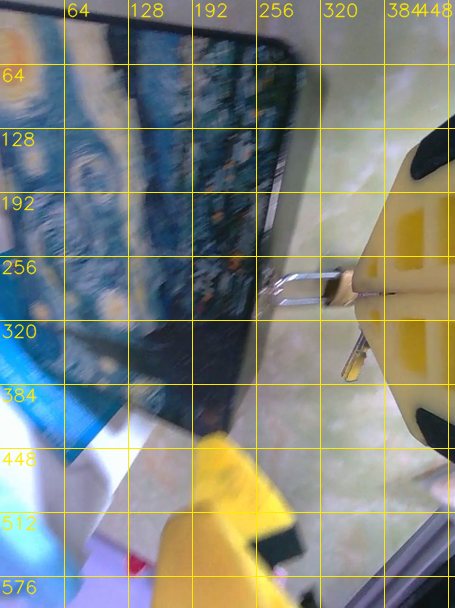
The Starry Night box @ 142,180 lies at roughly 194 mm from the camera.
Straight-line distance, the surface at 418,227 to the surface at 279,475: 367 mm.
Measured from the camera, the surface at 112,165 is 197 mm away.
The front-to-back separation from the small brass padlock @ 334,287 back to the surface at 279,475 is 139 mm.
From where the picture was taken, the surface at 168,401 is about 265 mm away.
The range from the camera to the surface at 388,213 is 72 mm.
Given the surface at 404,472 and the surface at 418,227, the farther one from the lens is the surface at 404,472.
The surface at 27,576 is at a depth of 251 mm.
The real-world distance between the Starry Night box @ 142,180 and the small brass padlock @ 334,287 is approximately 137 mm.
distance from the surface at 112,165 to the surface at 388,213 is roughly 165 mm
